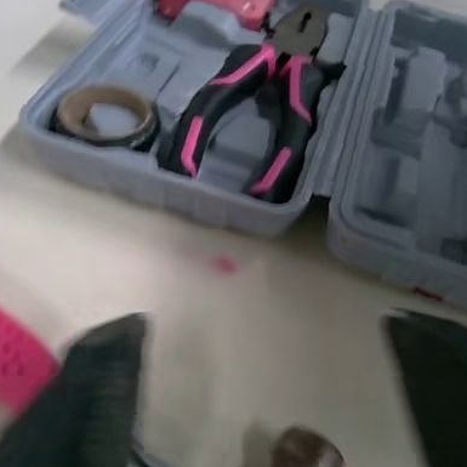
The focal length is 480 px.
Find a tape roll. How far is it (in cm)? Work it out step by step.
Position in the image: (72, 120)
Opposite edges: (58, 110), (158, 122)
Apparent size = sqrt((158 - 58)^2 + (122 - 110)^2) = 101 px
Actual size ≈ 3.8 cm
Distance = focal length * actual size / apparent size = 480 * 3.8 / 101 = 18.1 cm
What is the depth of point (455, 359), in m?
0.075
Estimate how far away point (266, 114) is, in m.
0.214
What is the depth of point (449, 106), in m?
0.236
